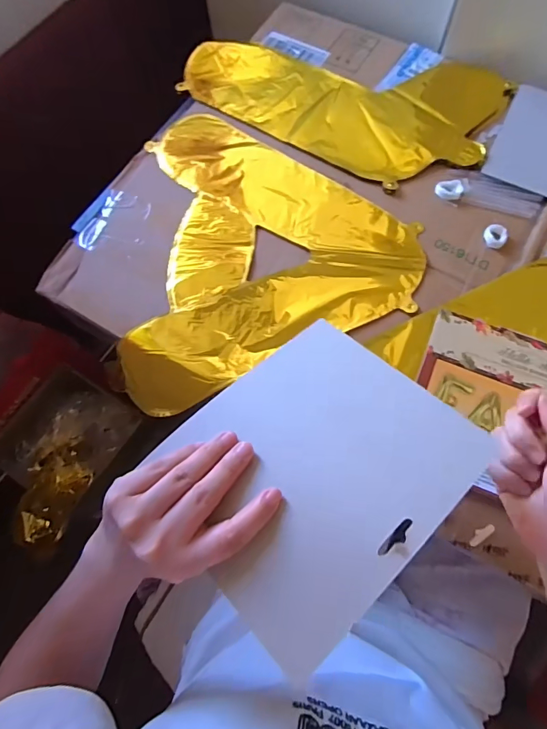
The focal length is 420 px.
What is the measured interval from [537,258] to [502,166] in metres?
0.131

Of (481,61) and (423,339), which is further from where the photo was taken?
(481,61)

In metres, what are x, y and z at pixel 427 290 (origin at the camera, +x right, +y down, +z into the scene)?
(0.171, -0.082, 0.464)

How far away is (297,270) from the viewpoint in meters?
0.482

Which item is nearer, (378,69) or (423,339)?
(423,339)

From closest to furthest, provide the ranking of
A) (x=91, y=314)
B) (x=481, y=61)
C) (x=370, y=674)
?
(x=370, y=674) → (x=91, y=314) → (x=481, y=61)

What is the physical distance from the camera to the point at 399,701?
1.228 feet

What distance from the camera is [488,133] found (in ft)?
1.780

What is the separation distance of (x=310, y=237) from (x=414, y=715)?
0.479 meters

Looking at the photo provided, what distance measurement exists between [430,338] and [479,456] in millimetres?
194

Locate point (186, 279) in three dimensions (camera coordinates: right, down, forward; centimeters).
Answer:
(-10.2, -10.0, 48.9)

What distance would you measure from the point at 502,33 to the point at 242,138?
14.71 inches

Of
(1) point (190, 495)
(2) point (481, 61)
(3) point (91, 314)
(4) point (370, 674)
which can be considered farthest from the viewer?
(2) point (481, 61)

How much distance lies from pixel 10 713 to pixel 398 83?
77.3cm

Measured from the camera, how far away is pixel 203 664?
43.0 cm

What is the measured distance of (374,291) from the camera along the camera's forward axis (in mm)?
470

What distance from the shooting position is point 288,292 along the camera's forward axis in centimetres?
47.8

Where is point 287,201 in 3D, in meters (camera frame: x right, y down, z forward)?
(0.017, -0.199, 0.511)

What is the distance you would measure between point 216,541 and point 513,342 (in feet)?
1.179

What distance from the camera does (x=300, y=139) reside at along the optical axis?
54.2 centimetres

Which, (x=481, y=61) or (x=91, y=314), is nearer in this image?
(x=91, y=314)

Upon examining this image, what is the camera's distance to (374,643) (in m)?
0.446

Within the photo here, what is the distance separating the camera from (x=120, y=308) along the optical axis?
0.488 metres
